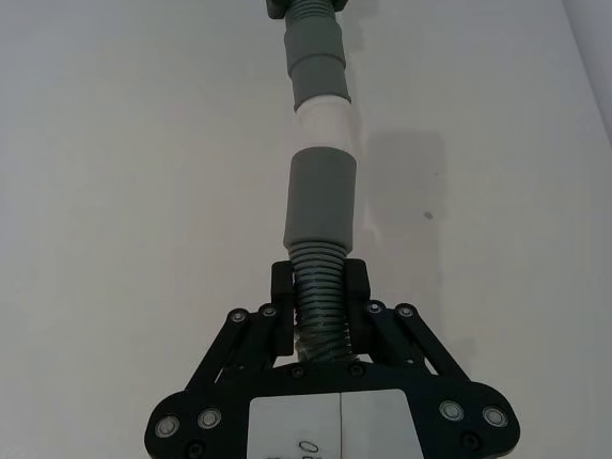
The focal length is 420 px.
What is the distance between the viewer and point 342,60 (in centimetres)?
18.5

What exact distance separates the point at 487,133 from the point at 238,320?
195 millimetres

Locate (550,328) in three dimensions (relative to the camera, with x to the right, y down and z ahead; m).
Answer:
(0.133, 0.054, 0.228)

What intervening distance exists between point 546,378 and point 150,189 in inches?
9.24

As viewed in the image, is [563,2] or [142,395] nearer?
[142,395]

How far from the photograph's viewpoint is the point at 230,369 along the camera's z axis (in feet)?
0.42

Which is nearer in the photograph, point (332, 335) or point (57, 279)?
point (332, 335)

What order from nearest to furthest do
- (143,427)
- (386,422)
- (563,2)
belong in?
1. (386,422)
2. (143,427)
3. (563,2)

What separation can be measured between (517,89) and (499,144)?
0.04 meters

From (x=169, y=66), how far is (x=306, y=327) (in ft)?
0.59

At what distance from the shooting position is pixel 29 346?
0.674 ft

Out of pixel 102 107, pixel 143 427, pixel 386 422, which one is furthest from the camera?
pixel 102 107

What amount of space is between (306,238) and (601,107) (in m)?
0.23

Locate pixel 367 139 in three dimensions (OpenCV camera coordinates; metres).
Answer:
(0.037, -0.053, 0.248)

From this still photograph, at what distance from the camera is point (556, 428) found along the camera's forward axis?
214mm

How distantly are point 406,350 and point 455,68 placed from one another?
203 millimetres

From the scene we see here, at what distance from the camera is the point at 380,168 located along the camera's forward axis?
0.800 feet

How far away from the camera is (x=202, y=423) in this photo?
10.3 centimetres

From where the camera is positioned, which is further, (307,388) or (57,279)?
(57,279)

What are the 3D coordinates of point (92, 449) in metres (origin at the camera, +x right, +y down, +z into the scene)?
(-0.101, 0.105, 0.198)

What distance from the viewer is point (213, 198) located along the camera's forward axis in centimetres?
23.1

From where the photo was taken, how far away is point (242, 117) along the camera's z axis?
0.24 meters

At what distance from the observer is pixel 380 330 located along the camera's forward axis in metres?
0.14
